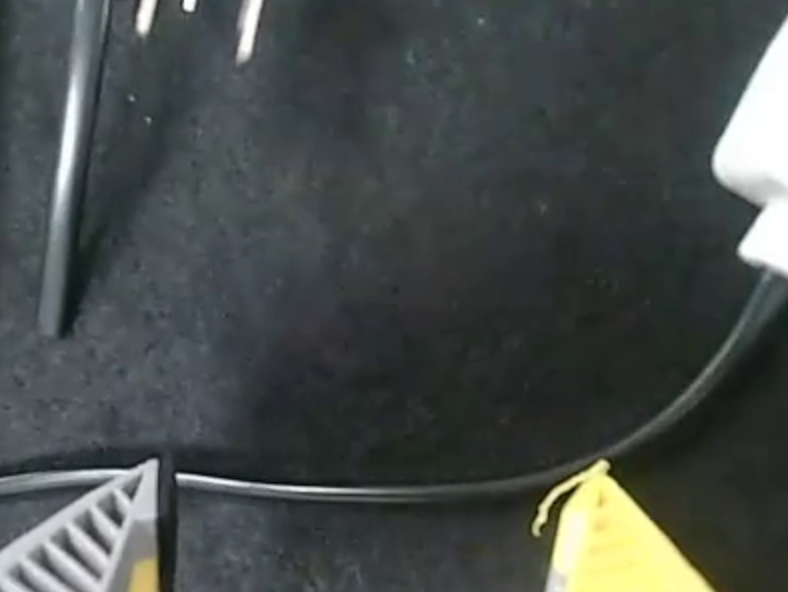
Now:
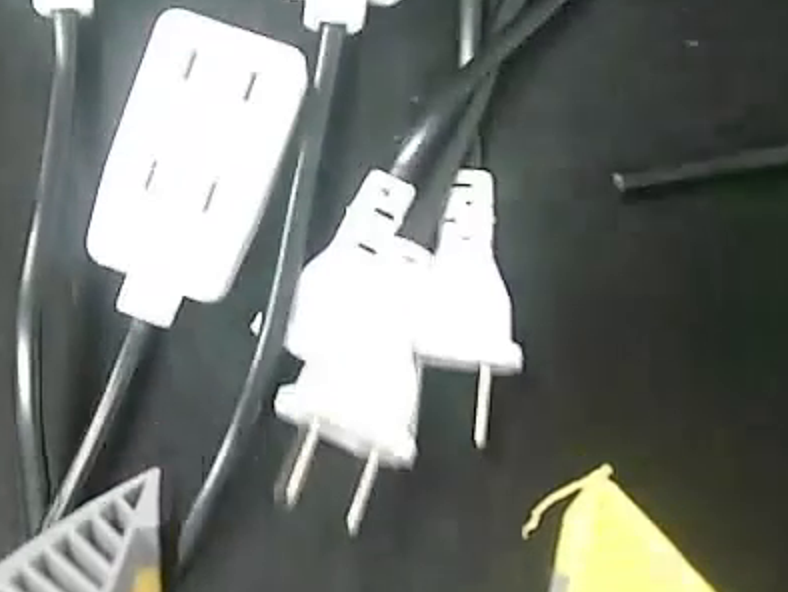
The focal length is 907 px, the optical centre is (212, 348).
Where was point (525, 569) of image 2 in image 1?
[538, 119]
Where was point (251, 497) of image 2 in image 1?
[159, 125]
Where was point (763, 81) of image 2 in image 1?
out of view
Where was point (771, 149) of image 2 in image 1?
out of view
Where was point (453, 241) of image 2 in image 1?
out of view
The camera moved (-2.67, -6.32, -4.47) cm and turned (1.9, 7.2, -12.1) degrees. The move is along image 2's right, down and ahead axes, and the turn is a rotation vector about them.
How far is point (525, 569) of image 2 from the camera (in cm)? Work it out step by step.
Same point in image 1: (538, 119)
Lens distortion: small
Corrected for the turn = (538, 119) rotated by (-1.9, -7.2, 12.1) degrees = (449, 217)
Disparity in y = 217 − 569 = -352 px
Pixels from centre = 217 − 348 = -131 px
Depth = (focal length × move down − pixels from centre × move ahead) / disparity = (907 × (-6.32) − (-131) × (-4.47)) / (-352) = (-5732.24 − 585.57) / (-352) = -6317.81 / (-352) = 17.9 cm
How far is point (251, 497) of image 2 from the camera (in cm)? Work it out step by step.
Same point in image 1: (159, 125)
Lens distortion: small
Corrected for the turn = (159, 125) rotated by (-1.9, -7.2, 12.1) degrees = (90, 136)
Disparity in y = 136 − 497 = -361 px
Pixels from centre = 136 − 348 = -212 px
Depth = (focal length × move down − pixels from centre × move ahead) / disparity = (907 × (-6.32) − (-212) × (-4.47)) / (-361) = (-5732.24 − 947.64) / (-361) = -6679.88 / (-361) = 18.5 cm
